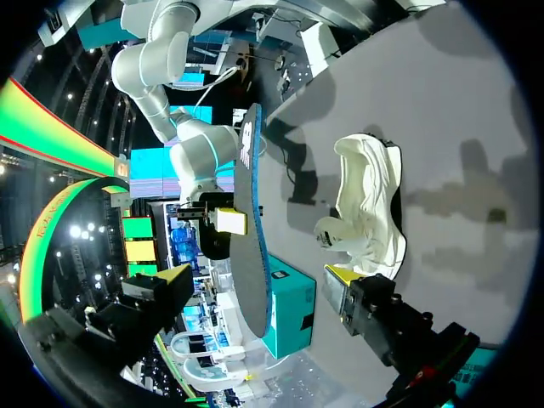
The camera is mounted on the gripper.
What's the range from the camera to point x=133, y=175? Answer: ~1803 mm
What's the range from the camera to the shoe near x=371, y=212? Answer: ~224 mm
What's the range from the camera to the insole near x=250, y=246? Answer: ~169 mm
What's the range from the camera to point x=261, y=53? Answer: ~2318 mm
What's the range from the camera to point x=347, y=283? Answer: ~77 mm
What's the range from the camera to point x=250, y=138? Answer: ~172 mm
